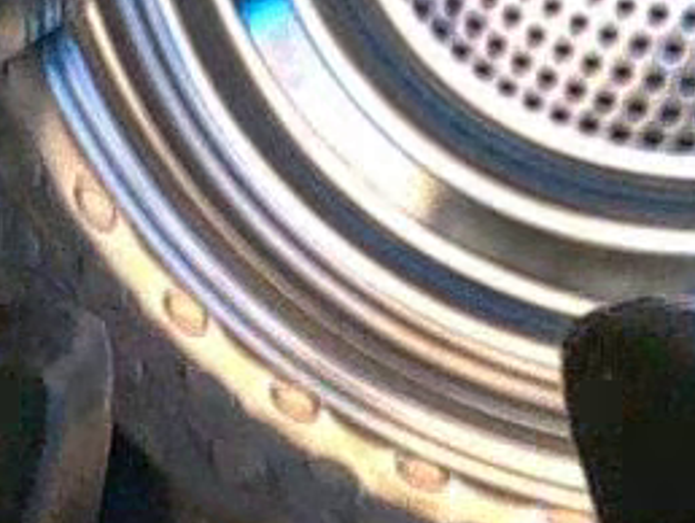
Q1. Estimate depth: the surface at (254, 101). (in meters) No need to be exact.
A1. Close to 0.51m.

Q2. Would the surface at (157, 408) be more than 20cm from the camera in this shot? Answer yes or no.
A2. Yes.

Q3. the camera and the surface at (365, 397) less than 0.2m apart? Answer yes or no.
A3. No.

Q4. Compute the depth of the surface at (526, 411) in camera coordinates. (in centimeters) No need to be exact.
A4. It's 48cm away.

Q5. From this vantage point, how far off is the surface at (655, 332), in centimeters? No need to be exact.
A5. About 9cm from the camera.

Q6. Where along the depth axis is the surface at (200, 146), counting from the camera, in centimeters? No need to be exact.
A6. Its depth is about 50cm.

